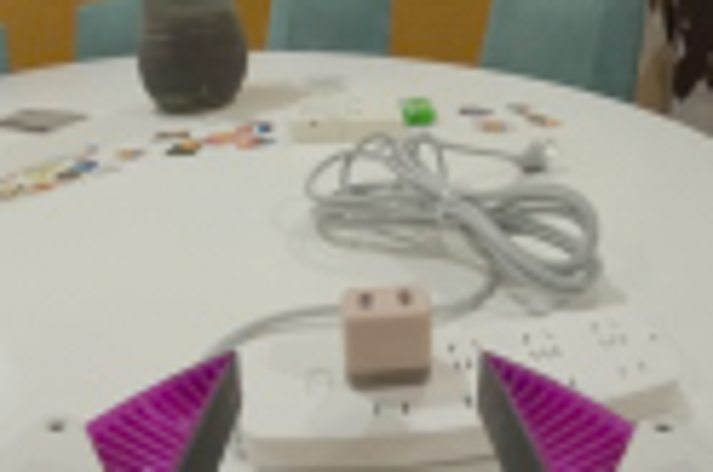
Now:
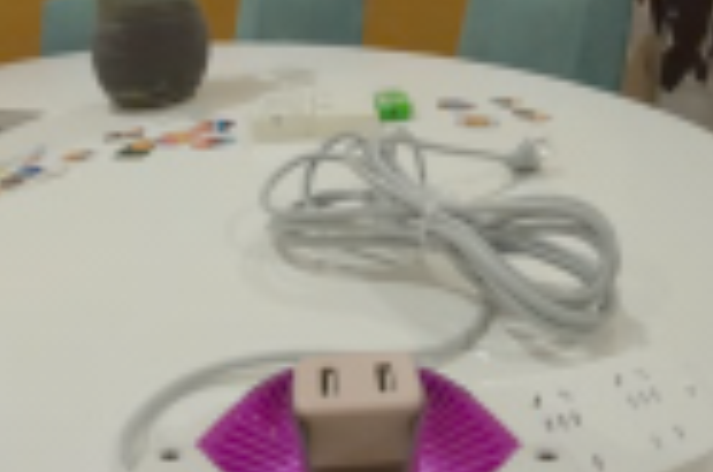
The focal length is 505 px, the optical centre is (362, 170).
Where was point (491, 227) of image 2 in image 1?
[497, 210]
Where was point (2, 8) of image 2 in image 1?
[33, 13]
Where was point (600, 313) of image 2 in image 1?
[586, 280]
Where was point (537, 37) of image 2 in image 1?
[555, 48]
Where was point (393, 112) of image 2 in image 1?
[418, 117]
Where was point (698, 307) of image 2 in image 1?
[675, 282]
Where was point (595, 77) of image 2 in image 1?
[609, 86]
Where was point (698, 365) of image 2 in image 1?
[671, 327]
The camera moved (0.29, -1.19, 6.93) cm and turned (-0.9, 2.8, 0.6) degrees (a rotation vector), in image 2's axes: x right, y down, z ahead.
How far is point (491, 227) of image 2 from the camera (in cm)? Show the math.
Match in image 1: (497, 210)
Lens distortion: small
Without the rotation = (497, 210) rotated by (0.9, -2.8, -0.6) degrees = (471, 200)
Disparity in y = 200 - 227 = -27 px
Pixels from centre = 200 - 170 = 30 px
Depth = (focal length * move down - pixels from centre * move ahead) / disparity = (505 * (-1.19) - 30 * 6.93) / (-27) = (-600.95 - 207.9) / (-27) = -808.85 / (-27) = 30.0 cm
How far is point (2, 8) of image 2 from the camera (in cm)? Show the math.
Match in image 1: (33, 13)
Lens distortion: too large to triangulate
Depth ~ 256.9 cm
